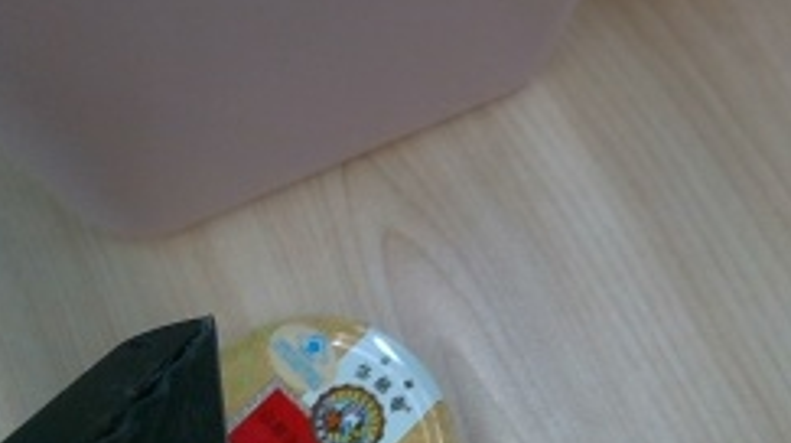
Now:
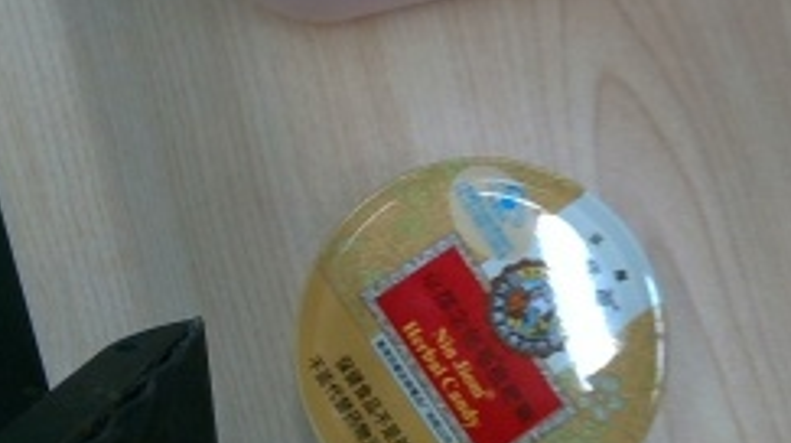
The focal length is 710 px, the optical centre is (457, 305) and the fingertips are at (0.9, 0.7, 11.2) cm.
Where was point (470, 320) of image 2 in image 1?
[299, 440]
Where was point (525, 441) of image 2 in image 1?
out of view
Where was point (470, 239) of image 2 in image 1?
[290, 380]
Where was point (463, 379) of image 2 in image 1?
out of view
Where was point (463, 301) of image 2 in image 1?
[292, 427]
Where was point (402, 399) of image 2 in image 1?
out of view
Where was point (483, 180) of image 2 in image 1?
[292, 334]
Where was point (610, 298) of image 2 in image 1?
[402, 402]
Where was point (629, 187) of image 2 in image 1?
[421, 311]
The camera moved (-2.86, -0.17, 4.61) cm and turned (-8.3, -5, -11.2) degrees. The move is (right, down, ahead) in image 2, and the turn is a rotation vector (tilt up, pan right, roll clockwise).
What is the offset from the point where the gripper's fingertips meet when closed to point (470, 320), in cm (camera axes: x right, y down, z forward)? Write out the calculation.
Same point in image 1: (299, 440)
Lens distortion: small
Without the rotation = (299, 440) rotated by (8.3, 5, 11.2) degrees = (352, 309)
Disparity in x = 352 - 470 = -118 px
Pixels from centre = 352 - 457 = -105 px
Depth = (focal length * move right - pixels from centre * move ahead) / disparity = (710 * (-2.86) - (-105) * 4.61) / (-118) = (-2030.6 - (-484.05)) / (-118) = -1546.55 / (-118) = 13.1 cm
Right of the camera = (x - centre x) * depth / focal length = (470 - 457) * 13.1 / 710 = 0.2 cm
Down from the camera = (y - centre y) * depth / focal length = (320 - 305) * 13.1 / 710 = 0.3 cm
Offset = (right, down, depth) - fingertips = (0.2, 0.3, 13.1) - (0.9, 0.7, 11.2) = (-0.7, -0.4, 1.9) cm
Is that point where the fingertips would close? no
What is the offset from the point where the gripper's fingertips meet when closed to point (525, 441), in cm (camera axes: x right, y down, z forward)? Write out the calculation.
Same point in image 1: out of view, so can't triangulate
Depth ≈ 13.0 cm
Right of the camera = (x - centre x) * depth / focal length = (525 - 457) * 13.0 / 710 = 1.2 cm
Down from the camera = (y - centre y) * depth / focal length = (441 - 305) * 13.0 / 710 = 2.5 cm
Offset = (right, down, depth) - fingertips = (1.2, 2.5, 13.0) - (0.9, 0.7, 11.2) = (0.3, 1.8, 1.8) cm
Is that point where the fingertips would close? no
